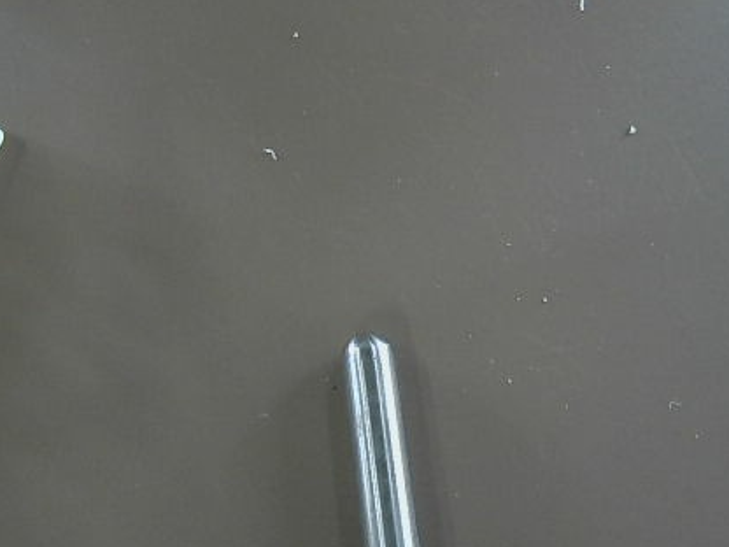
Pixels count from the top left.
Quick check: how far is point (132, 537) from point (190, 370), in inches? Format: JSON
=> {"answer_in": 2.9}
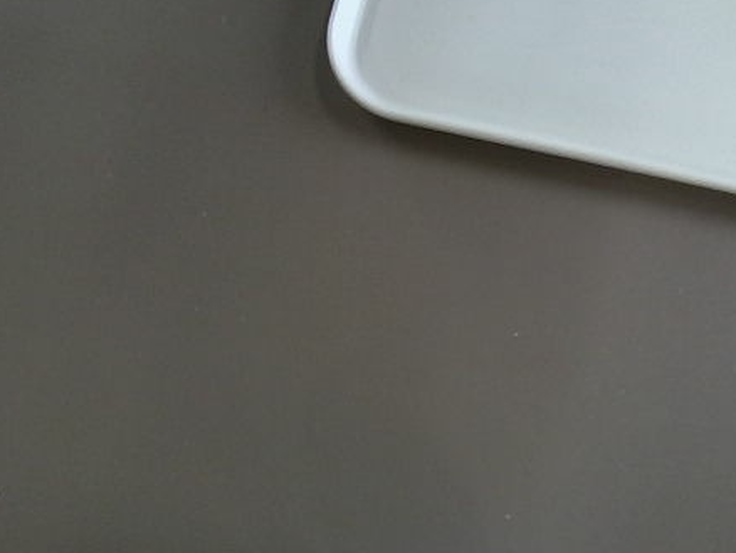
Quick check: how far is point (340, 283) from point (293, 167), in inches? Format: JSON
=> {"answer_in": 2.1}
